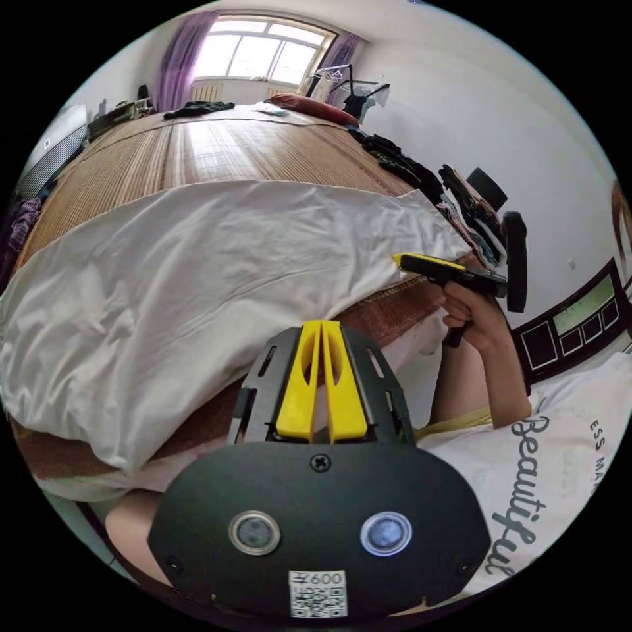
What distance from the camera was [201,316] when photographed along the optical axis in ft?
0.767

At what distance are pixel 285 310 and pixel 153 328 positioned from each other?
7.78 inches

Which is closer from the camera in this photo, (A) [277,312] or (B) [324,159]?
(A) [277,312]

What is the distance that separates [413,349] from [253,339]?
39.9cm

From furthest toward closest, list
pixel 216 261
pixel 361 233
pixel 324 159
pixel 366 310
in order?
pixel 324 159, pixel 361 233, pixel 366 310, pixel 216 261

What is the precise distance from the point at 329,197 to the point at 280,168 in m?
0.240

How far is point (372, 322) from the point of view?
13.72 inches

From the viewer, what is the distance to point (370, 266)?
40.4 cm

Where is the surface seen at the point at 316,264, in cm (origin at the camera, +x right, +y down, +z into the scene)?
(-0.7, -11.3, 34.9)

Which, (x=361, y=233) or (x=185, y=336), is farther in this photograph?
(x=361, y=233)

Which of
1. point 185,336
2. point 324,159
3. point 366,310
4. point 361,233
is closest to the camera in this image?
point 185,336

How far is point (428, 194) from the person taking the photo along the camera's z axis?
0.927 meters

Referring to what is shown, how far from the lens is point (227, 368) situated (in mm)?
215

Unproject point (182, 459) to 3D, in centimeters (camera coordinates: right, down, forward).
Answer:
(-19.0, 18.8, 17.0)

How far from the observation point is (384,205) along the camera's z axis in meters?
0.605

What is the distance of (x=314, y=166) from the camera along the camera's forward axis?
1.956ft

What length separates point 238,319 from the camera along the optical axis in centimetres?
25.5

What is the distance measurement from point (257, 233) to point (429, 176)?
145.3cm

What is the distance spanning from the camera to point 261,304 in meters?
0.277

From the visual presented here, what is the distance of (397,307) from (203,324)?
0.376 meters

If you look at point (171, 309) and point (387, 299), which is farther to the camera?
point (387, 299)

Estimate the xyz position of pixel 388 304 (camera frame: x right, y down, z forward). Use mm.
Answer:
(149, -40, 386)

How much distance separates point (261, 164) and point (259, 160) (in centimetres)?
3.2
